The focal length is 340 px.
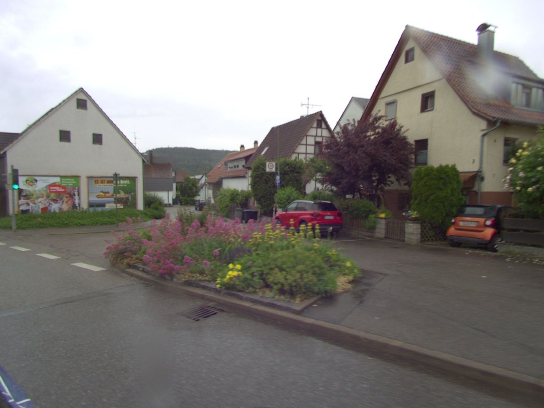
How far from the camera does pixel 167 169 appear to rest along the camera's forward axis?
62624mm

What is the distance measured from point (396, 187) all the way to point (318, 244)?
1301cm

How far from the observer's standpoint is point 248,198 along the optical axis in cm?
3637

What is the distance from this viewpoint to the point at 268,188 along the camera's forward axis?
2352cm

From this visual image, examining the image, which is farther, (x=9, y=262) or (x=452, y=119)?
(x=452, y=119)

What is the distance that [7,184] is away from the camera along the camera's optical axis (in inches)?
848

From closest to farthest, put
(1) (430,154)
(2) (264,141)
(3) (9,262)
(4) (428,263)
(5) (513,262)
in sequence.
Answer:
(4) (428,263) → (5) (513,262) → (3) (9,262) → (1) (430,154) → (2) (264,141)

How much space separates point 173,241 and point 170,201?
5555cm

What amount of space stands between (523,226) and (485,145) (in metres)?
5.34

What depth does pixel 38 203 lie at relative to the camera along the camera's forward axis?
894 inches

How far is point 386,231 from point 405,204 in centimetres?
410

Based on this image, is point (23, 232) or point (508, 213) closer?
point (508, 213)

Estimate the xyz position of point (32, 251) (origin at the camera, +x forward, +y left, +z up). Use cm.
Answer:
(1094, 784, -152)

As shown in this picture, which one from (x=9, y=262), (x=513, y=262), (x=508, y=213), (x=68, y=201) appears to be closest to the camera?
(x=513, y=262)

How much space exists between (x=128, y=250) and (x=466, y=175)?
501 inches

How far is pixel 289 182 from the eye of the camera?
952 inches

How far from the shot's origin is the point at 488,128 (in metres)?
13.4

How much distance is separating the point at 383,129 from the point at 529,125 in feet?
20.9

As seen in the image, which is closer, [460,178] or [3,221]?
[460,178]

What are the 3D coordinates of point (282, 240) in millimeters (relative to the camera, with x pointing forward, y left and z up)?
(6312, -188, -662)

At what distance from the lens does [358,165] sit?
14041 millimetres

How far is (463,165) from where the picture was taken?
14366mm

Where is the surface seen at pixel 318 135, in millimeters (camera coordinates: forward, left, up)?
(29290, -3999, 5742)
